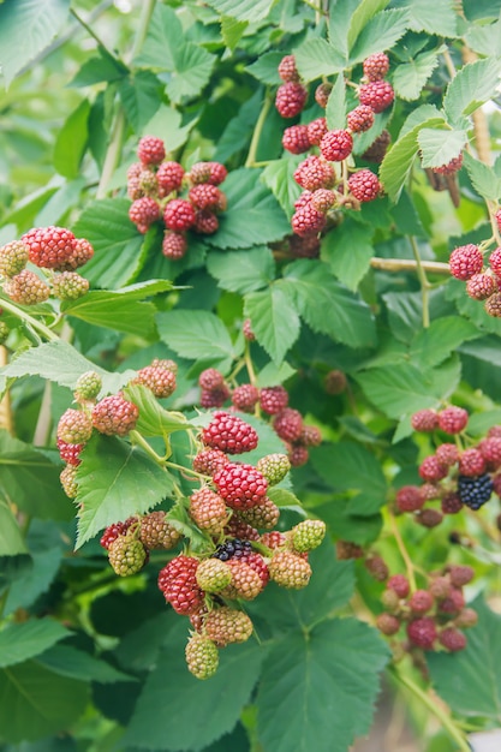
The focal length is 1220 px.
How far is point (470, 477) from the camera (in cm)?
65.8
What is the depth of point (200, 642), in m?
0.486
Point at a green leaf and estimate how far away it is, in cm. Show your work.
Location: (115, 484)
Edges: (76, 547), (144, 454)
Size in the image = √((144 - 76)² + (547 - 454)²) = 115 px
Physical size ≈ 4.7 cm
Depth = focal length · physical size / size in the image = 1220 · 4.7 / 115 = 49.9 cm
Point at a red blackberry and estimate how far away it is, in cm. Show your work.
Location: (240, 485)
Edges: (215, 473), (263, 496)
Size in the image = √((263 - 215)² + (496 - 473)²) = 53 px
Physical size ≈ 2.1 cm
Depth = focal length · physical size / size in the image = 1220 · 2.1 / 53 = 48.3 cm
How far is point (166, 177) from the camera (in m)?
0.681
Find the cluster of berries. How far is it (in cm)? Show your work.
Location: (226, 542)
Edges: (188, 667), (252, 429)
Size in the image = √((252 - 188)² + (667 - 429)²) = 246 px
Physical size ≈ 10.0 cm
Depth = focal length · physical size / size in the image = 1220 · 10.0 / 246 = 49.6 cm
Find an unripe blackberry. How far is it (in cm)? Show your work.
Location: (230, 434)
Edges: (204, 429), (257, 441)
Size in the image = √((257 - 204)² + (441 - 429)²) = 54 px
Physical size ≈ 2.3 cm
Depth = focal length · physical size / size in the image = 1220 · 2.3 / 54 = 52.0 cm
